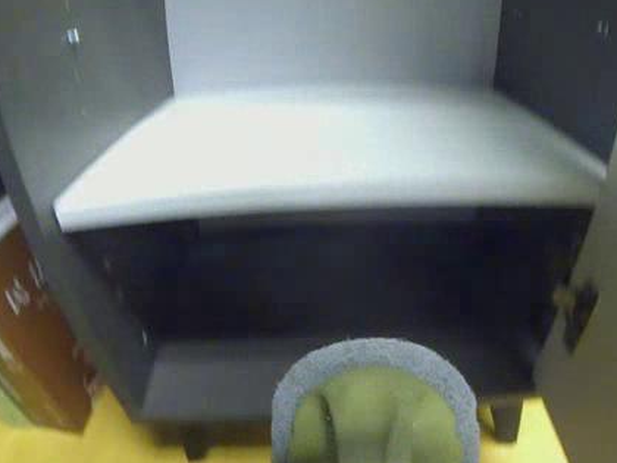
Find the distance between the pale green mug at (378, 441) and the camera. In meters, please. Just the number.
0.130
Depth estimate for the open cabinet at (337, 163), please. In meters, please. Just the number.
0.306
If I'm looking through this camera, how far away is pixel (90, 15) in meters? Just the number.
0.296
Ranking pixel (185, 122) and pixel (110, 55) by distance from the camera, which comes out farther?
pixel (185, 122)
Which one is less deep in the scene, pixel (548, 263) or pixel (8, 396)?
pixel (548, 263)
